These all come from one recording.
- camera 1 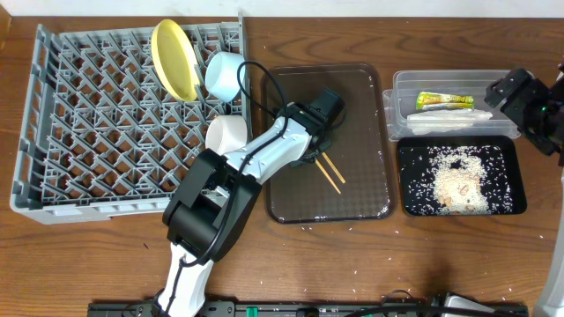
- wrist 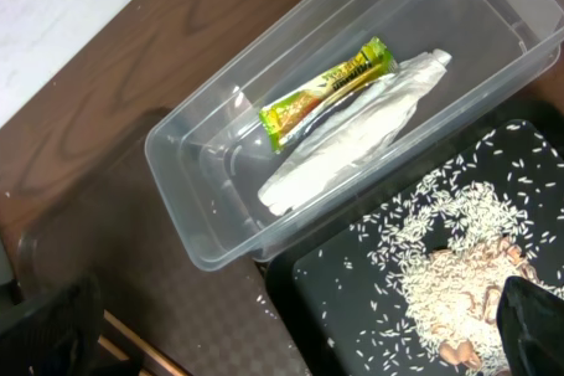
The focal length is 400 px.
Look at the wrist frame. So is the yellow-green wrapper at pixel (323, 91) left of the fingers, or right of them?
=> Confirmed: right.
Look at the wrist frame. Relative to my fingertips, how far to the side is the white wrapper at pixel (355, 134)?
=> About 0.050 m right, I think.
